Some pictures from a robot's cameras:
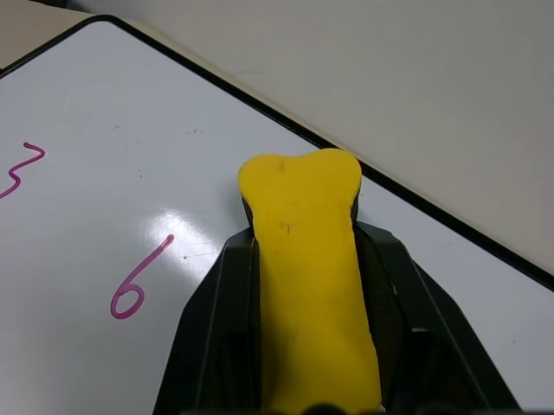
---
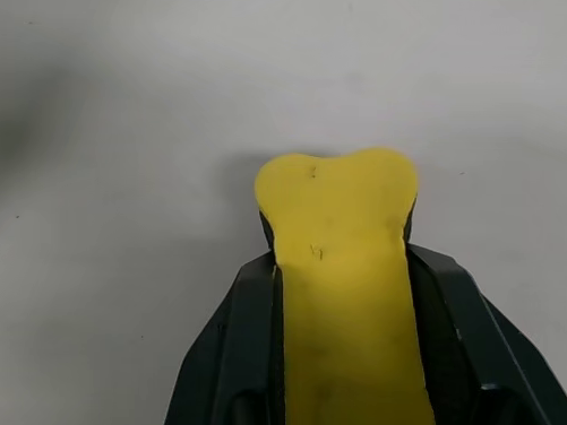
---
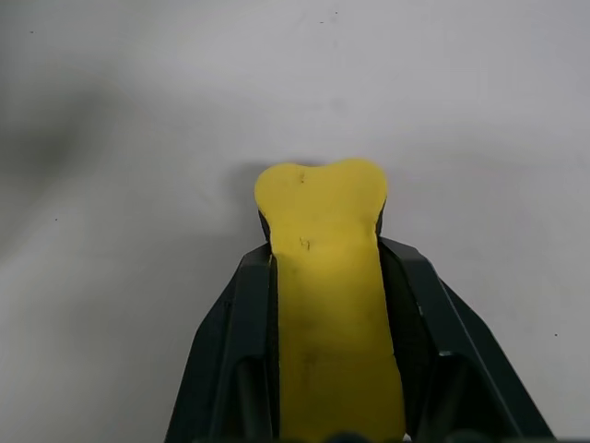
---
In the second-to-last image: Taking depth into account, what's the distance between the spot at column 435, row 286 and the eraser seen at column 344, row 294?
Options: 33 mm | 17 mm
17 mm
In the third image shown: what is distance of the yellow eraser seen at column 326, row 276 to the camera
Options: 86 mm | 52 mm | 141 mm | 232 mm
86 mm
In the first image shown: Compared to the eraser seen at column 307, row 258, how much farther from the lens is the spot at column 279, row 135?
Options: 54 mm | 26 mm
54 mm
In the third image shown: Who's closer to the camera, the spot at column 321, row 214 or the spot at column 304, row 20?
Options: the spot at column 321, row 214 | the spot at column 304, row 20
the spot at column 321, row 214
